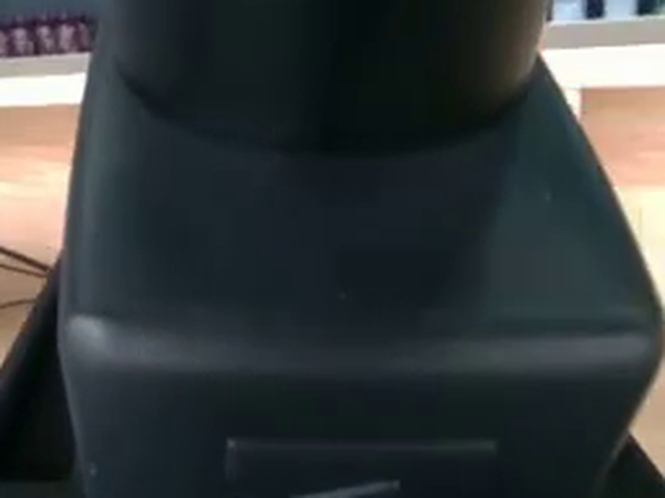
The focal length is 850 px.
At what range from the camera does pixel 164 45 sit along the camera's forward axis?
0.061 meters

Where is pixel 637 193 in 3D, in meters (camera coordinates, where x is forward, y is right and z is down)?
(0.522, 0.173, -0.031)

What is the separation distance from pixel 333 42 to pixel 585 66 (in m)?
0.382

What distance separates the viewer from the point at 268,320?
0.174 ft

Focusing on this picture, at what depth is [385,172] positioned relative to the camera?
64 mm

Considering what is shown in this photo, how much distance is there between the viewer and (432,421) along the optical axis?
0.186 feet

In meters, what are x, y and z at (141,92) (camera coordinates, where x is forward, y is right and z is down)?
(0.065, -0.015, -0.012)

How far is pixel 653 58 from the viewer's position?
1.333 feet

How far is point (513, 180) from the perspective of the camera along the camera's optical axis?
6.4 cm

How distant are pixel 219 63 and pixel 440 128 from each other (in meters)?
0.017

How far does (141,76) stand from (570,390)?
38mm

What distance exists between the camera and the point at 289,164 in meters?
0.063

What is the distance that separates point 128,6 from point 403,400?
0.114 ft

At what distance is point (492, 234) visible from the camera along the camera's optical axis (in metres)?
0.060

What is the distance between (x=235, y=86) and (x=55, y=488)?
0.138 ft

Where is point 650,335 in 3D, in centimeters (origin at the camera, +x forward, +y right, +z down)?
(5.7, 2.0, 0.6)

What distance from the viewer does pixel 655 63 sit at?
40.6cm

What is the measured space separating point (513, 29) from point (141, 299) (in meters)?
0.033
